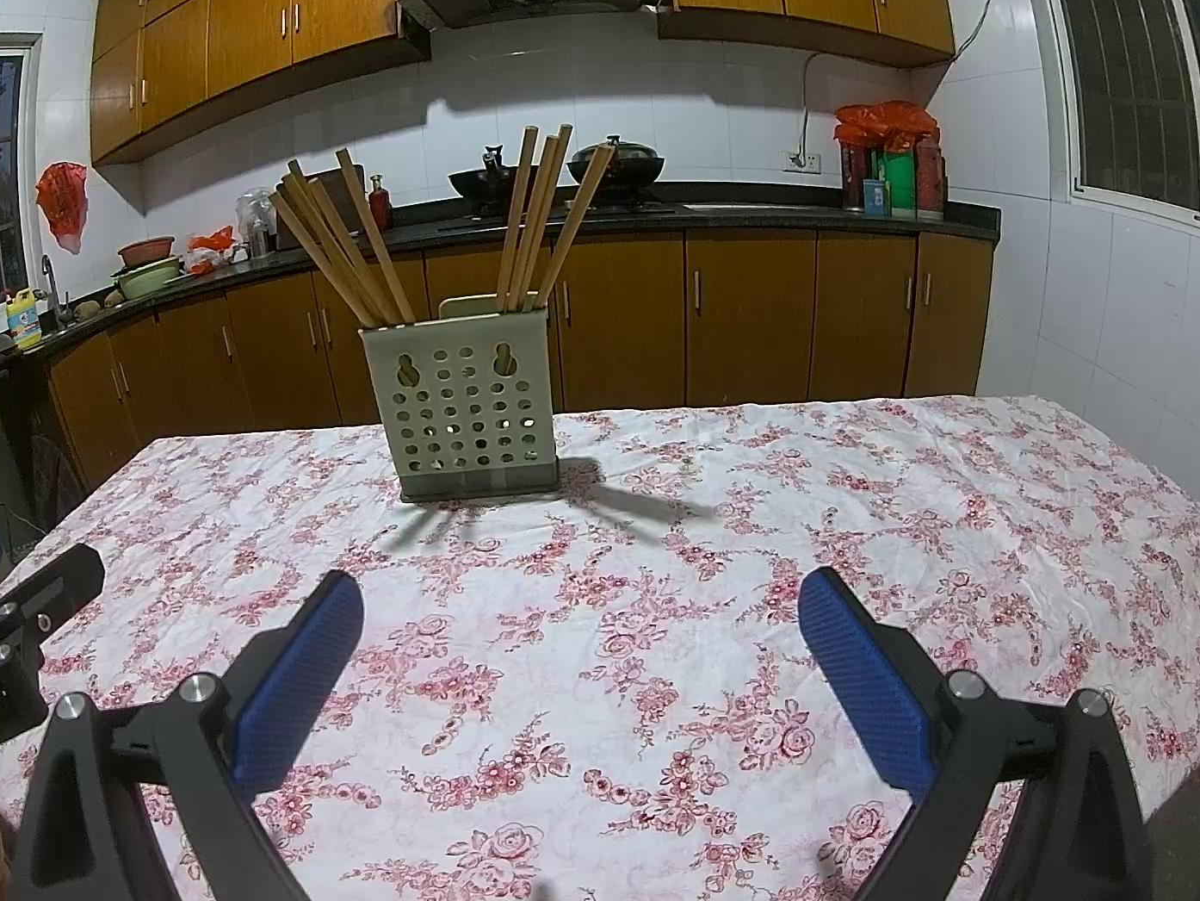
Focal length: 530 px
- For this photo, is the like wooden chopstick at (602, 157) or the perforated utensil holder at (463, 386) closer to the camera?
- The like wooden chopstick
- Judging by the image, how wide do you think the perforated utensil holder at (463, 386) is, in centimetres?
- 12.9 centimetres
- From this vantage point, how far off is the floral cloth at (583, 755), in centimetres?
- 20.5 centimetres
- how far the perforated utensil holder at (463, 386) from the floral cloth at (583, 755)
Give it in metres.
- 0.255 metres
